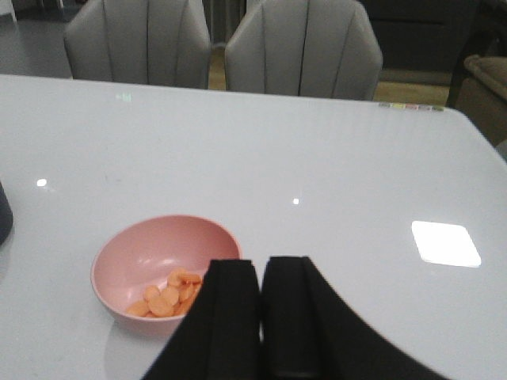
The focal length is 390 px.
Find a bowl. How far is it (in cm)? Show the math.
Position in the image: (138, 259)
Edges: (113, 317), (202, 217)
Size in the image = √((202 - 113)² + (317 - 217)²) = 134 px
Actual size ≈ 13.1 cm
Distance from the camera = focal length × actual size / size in the image = 390 × 13.1 / 134 = 38.1 cm
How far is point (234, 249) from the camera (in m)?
0.38
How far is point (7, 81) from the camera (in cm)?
90.1
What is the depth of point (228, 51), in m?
1.15
